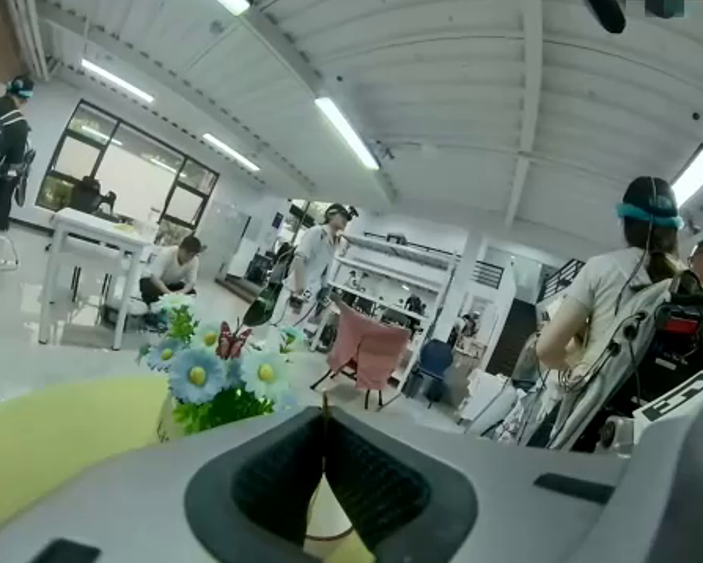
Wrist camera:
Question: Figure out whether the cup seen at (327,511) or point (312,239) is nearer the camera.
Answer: the cup seen at (327,511)

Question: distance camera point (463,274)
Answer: about 3.70 metres

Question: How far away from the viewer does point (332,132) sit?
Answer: about 3.24 metres

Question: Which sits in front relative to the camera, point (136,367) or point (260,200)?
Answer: point (136,367)

